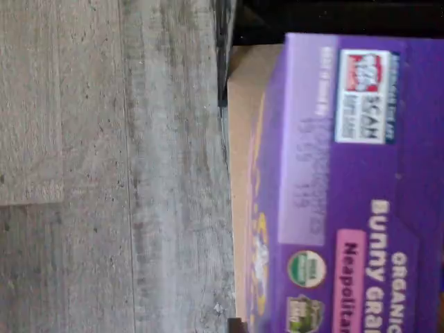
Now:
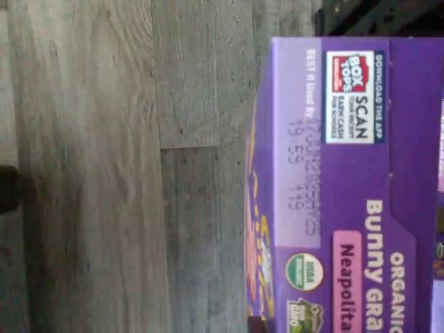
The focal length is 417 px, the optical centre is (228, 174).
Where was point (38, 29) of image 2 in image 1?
out of view
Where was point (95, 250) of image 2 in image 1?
out of view
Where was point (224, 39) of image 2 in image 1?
[73, 33]
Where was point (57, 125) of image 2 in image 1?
out of view
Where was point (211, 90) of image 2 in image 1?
[52, 113]
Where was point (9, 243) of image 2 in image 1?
out of view
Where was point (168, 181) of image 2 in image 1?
out of view
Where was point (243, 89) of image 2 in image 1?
[104, 111]
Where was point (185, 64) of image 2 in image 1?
[10, 71]
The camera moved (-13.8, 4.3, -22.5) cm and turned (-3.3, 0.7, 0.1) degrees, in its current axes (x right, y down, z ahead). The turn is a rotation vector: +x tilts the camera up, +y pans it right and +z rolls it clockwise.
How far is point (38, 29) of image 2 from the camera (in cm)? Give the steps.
Match in image 1: out of view, so can't triangulate
Estimated depth ~ 57.7 cm
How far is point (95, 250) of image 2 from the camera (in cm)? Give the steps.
Match in image 1: out of view, so can't triangulate
Estimated depth ~ 59.3 cm
